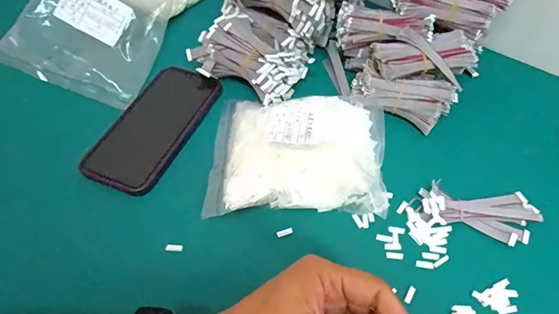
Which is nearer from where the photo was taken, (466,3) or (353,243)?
(353,243)

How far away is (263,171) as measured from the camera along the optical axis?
1.156ft

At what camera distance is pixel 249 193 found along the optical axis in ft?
1.128

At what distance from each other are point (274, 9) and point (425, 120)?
8.08 inches

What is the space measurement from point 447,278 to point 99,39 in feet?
1.458

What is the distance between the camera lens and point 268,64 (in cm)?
40.1

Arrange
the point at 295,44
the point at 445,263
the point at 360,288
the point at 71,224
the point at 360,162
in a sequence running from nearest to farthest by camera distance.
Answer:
the point at 360,288 → the point at 445,263 → the point at 360,162 → the point at 295,44 → the point at 71,224

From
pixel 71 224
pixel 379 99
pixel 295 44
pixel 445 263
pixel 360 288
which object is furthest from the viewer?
pixel 71 224

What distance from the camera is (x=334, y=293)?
23.2cm

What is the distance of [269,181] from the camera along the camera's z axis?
1.152ft

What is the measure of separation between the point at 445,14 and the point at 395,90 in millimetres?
95

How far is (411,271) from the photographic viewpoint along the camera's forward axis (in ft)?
1.065

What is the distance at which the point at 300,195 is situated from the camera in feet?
1.166

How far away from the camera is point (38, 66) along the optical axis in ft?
1.467

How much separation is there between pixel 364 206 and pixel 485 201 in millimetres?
110

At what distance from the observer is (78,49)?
19.04 inches

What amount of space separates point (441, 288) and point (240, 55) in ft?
0.985

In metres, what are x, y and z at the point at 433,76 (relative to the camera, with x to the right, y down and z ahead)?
(0.164, -0.086, 0.416)

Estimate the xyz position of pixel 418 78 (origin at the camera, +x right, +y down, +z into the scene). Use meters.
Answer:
(0.146, -0.082, 0.411)

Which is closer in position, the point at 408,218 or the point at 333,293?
the point at 333,293

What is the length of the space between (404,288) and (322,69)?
276 millimetres

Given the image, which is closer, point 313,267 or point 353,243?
point 313,267

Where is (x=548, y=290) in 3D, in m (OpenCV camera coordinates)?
(0.216, 0.107, 0.311)
